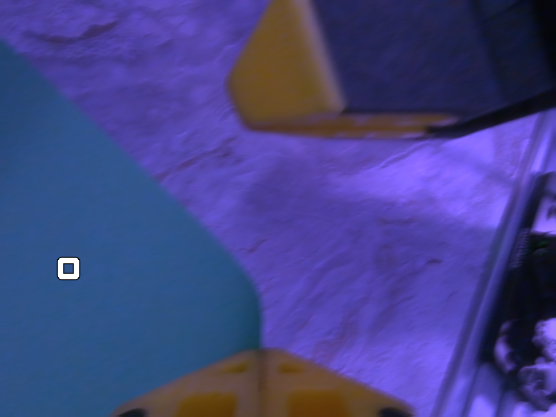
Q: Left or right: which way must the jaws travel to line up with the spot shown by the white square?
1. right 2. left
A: 2
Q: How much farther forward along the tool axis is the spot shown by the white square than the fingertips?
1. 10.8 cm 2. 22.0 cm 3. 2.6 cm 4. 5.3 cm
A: 4
